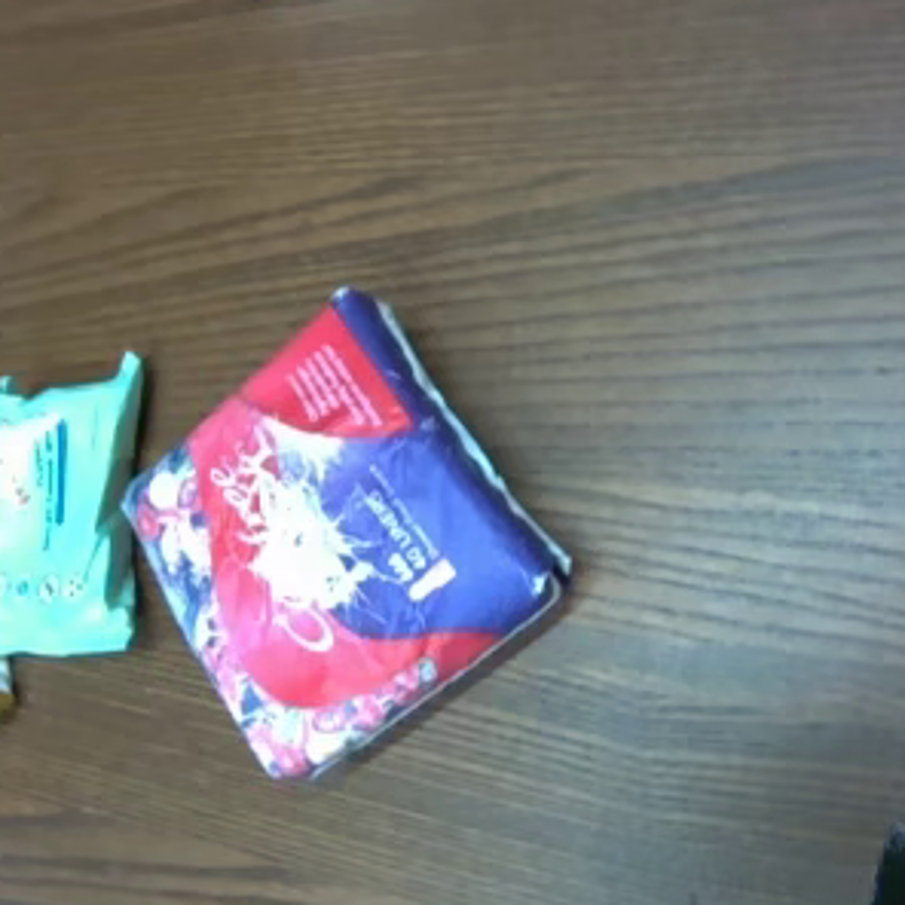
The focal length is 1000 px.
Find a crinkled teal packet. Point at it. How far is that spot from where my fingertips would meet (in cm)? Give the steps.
Where the fingertips would meet: at (383, 870), depth ≈ 9.5 cm
Crinkled teal packet: at (59, 585), depth ≈ 42.4 cm
Forward = object depth − fingertip depth = 42.4 − 9.5 = 32.9 cm
Right of the fingertips ≈ -13.9 cm
Down from the fingertips ≈ -0.1 cm
Distance = √(forward² + right² + down²) = √(32.9² + (-13.9)² + (-0.1)²) = 35.7 cm
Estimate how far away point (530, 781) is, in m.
0.361
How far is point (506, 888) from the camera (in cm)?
36.0
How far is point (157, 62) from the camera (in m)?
0.469
